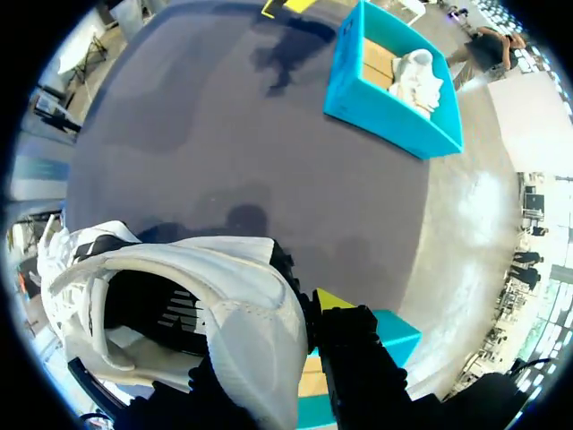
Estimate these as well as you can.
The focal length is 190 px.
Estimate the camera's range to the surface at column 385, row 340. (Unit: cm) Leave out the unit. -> 27.8
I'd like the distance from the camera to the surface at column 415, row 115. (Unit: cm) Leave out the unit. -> 24.0
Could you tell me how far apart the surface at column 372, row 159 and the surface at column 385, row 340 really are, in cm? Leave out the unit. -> 37.5
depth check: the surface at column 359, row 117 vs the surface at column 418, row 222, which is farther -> surface at column 418, row 222
